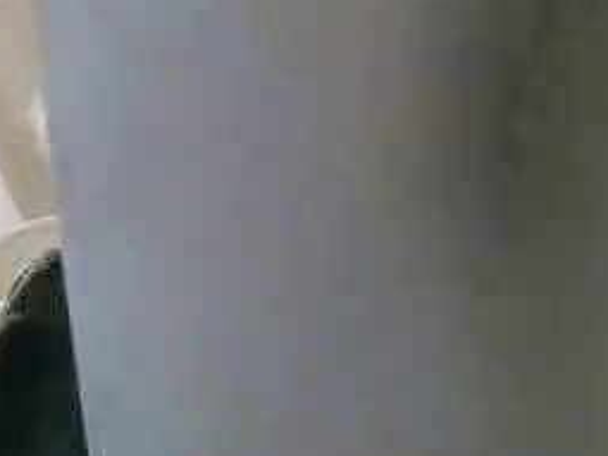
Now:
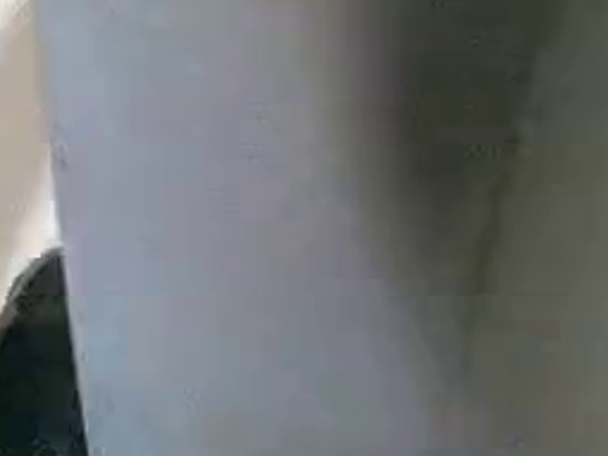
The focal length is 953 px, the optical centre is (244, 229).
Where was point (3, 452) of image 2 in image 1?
on the gripper
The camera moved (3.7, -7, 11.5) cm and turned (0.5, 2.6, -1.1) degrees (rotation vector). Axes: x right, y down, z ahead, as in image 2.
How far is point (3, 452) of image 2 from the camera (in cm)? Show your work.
Same point in image 1: it moves with the camera, so can't triangulate
Depth by eye ≈ 7.0 cm
